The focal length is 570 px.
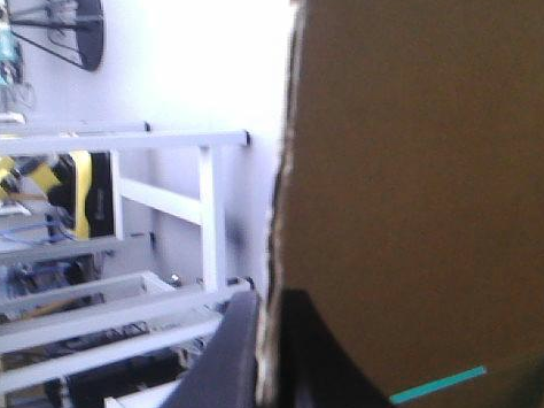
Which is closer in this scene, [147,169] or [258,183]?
[258,183]

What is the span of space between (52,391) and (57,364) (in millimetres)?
341

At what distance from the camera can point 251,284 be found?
2.111 meters

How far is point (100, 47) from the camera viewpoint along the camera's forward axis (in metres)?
2.923

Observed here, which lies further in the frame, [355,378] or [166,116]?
[166,116]

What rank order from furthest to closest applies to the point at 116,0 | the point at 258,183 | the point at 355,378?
the point at 116,0, the point at 258,183, the point at 355,378

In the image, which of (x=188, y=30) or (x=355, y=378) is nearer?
(x=355, y=378)

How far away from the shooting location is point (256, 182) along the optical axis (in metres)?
1.953

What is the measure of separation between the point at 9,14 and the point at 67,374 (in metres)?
1.959

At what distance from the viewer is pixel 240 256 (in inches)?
82.66

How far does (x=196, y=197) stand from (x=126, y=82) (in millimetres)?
780

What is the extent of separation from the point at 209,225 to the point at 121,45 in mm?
1188

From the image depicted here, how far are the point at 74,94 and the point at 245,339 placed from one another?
3.563m

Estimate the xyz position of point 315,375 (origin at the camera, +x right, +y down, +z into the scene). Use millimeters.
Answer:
(6, 25, 84)

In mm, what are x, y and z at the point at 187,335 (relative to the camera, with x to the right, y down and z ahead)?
(-313, 485, 2124)

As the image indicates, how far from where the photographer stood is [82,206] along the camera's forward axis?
3.069 metres

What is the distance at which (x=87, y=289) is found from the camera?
2.647m

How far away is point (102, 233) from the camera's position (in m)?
3.065

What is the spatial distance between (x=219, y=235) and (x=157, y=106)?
2.558 ft

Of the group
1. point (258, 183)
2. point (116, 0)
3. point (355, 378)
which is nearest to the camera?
point (355, 378)

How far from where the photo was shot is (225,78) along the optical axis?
6.620 ft

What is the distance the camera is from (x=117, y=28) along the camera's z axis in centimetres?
273.0

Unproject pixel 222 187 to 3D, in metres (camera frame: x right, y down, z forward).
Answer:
(-0.177, -0.057, 2.009)
